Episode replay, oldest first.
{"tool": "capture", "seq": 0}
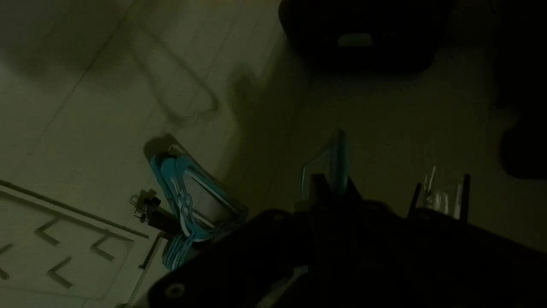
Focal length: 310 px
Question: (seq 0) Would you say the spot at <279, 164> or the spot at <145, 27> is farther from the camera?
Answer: I think the spot at <279, 164>.

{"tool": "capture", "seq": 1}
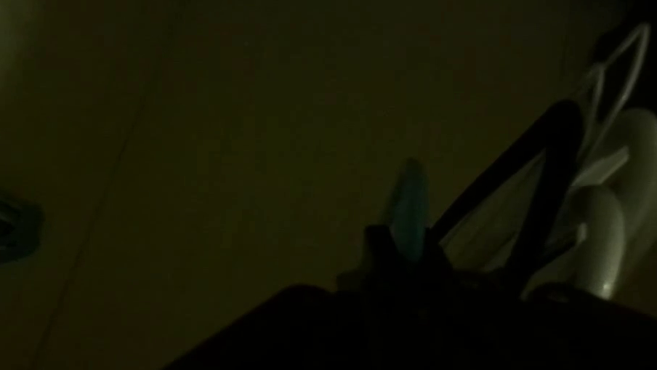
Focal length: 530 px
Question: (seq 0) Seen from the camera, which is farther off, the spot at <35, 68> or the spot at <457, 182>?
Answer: That's the spot at <457, 182>.

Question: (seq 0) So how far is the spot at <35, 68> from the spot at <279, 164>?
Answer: About 32.8in, straight-line.

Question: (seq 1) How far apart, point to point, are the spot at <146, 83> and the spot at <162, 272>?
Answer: 13.7in

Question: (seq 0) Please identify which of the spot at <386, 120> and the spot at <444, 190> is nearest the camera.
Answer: That's the spot at <444, 190>.

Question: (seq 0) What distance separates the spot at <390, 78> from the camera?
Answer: Looks like 46.6in.

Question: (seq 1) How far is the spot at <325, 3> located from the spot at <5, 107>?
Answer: I'd say 20.5in.

